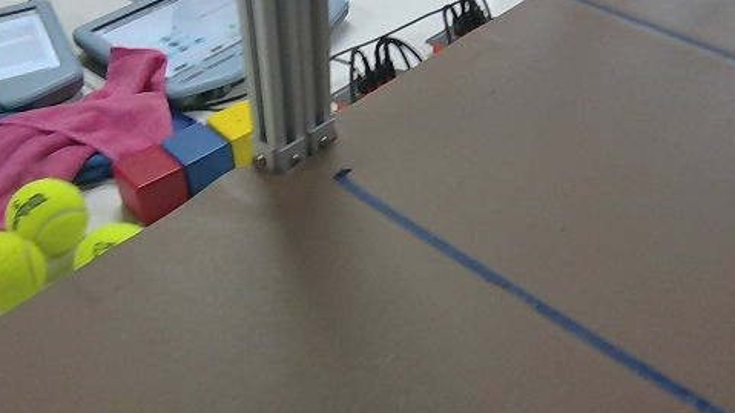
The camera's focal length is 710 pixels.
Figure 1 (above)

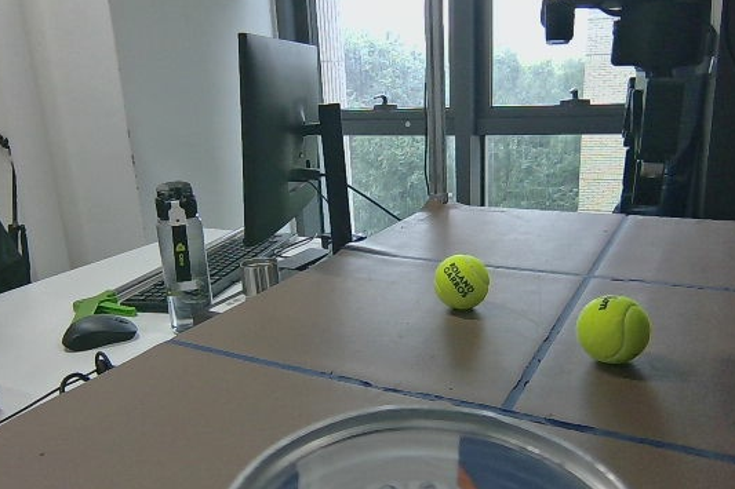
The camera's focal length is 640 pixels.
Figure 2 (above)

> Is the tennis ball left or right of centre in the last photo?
right
